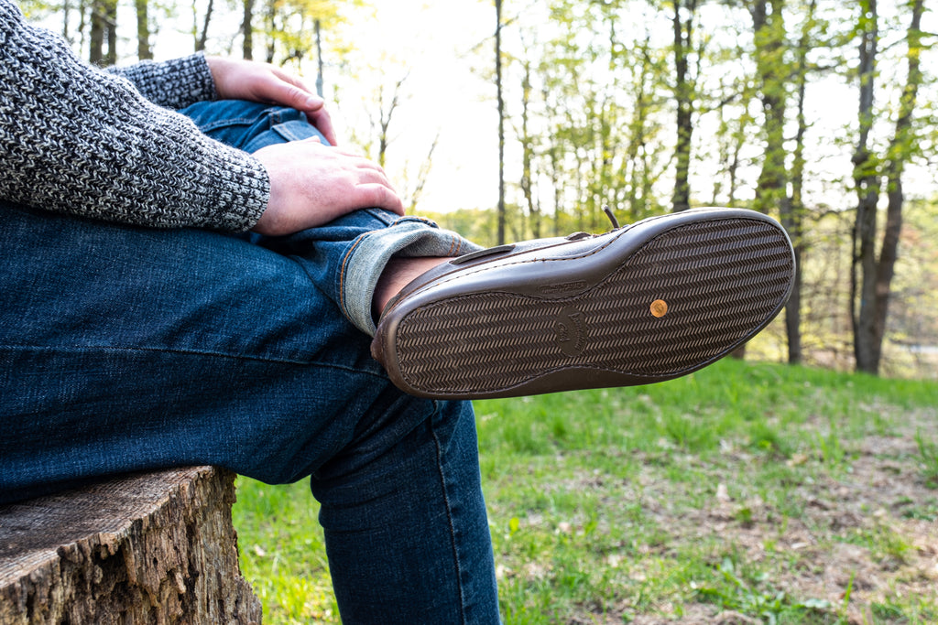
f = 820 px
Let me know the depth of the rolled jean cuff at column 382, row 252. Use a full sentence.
In camera coordinates, the rolled jean cuff at column 382, row 252 has a depth of 23.0 in.

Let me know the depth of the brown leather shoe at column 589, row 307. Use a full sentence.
In camera coordinates, the brown leather shoe at column 589, row 307 has a depth of 23.4 in.

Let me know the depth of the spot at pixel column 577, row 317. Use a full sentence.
In camera coordinates, the spot at pixel column 577, row 317 has a depth of 23.3 in.

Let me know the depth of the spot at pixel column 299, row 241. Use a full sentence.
In camera coordinates, the spot at pixel column 299, row 241 has a depth of 25.7 in.

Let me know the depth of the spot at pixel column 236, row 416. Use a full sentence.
In camera coordinates, the spot at pixel column 236, row 416 has a depth of 22.5 in.

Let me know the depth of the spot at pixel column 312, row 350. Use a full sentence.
In camera coordinates, the spot at pixel column 312, row 350 has a depth of 22.7 in.

